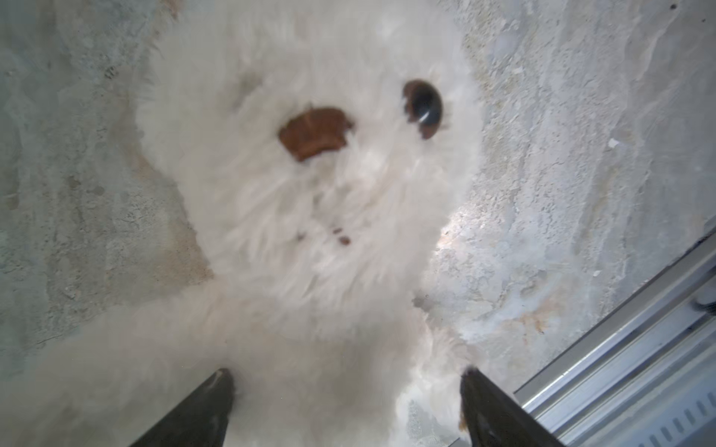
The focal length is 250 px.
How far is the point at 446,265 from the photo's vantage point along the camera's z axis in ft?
0.555

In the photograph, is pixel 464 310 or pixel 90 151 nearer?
pixel 90 151

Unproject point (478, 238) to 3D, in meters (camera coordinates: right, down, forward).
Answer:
(0.089, 0.001, 0.167)

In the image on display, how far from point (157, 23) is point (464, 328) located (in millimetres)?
252

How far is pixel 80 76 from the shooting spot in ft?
0.427

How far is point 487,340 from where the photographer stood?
18.4 cm

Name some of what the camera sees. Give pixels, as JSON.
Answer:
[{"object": "fluffy white teddy bear", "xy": [310, 216]}]

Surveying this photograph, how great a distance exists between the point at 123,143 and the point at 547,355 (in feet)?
1.033

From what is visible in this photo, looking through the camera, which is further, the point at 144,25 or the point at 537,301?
the point at 537,301

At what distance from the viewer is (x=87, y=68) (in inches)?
5.11

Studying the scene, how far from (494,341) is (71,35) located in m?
0.306

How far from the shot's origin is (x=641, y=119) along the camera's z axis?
0.160 m

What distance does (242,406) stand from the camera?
96 millimetres

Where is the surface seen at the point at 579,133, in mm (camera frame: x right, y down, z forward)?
(149, -63, 159)

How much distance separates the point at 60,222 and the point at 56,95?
6.5 cm

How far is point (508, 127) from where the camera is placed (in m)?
0.154

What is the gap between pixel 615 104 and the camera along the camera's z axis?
157 mm

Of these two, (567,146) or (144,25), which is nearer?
(144,25)
